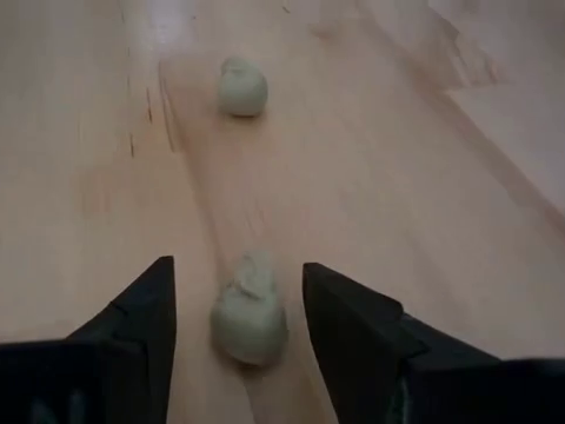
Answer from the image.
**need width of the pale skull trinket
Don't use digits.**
Twenty-one millimetres.

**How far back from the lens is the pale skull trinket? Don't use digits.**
One hundred four millimetres.

